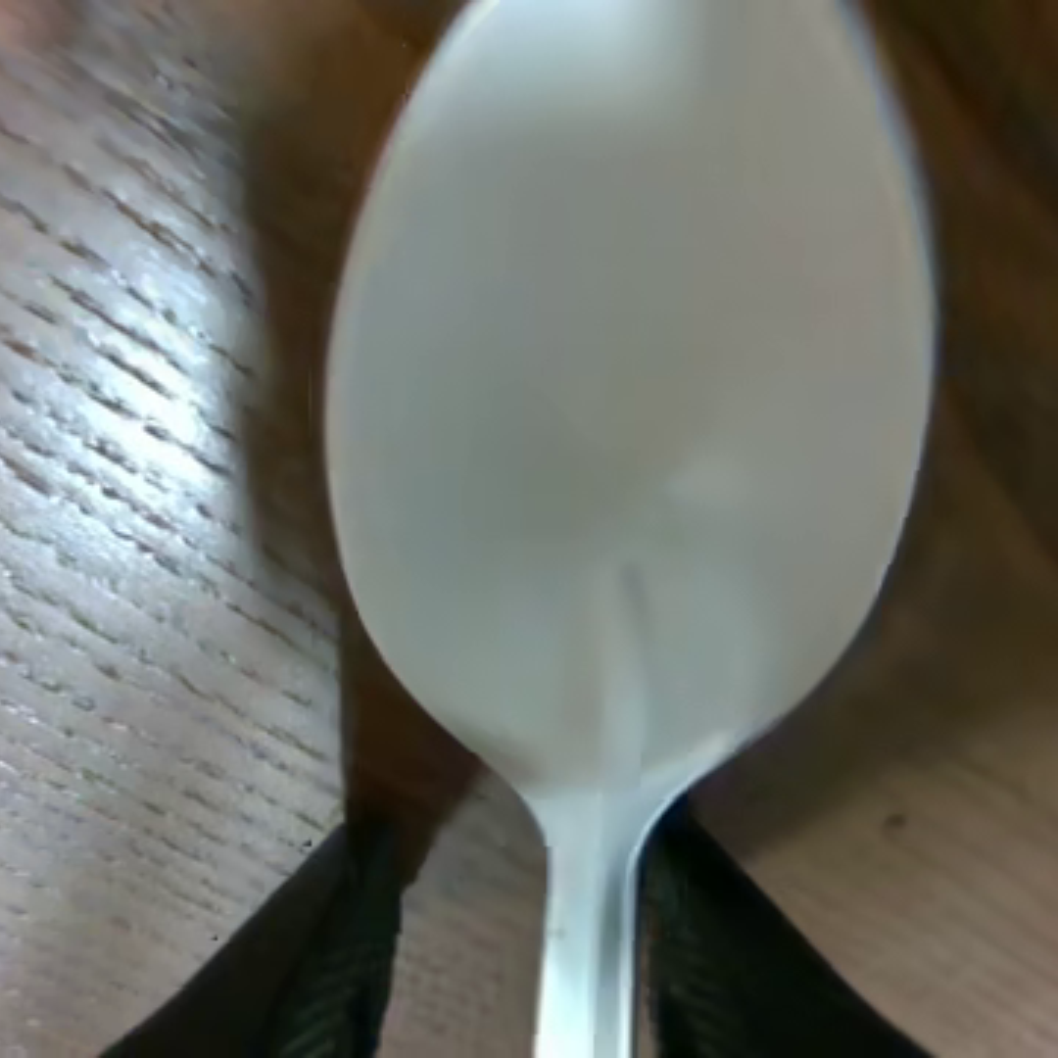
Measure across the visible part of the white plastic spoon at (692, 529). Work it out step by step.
True size ≈ 4.3 cm
Edges: (336, 529), (900, 529)
Size in the image = 900 - 336 = 564 px
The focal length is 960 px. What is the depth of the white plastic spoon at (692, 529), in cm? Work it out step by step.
Distance = focal length · true size / size in the image = 960 · 4.3 / 564 = 7.3 cm
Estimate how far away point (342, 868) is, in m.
0.08
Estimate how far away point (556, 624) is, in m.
0.07
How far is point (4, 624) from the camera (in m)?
0.08
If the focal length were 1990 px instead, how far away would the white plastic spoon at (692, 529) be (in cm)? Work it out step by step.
Distance = focal length · true size / size in the image = 1990 · 4.3 / 564 = 15.2 cm
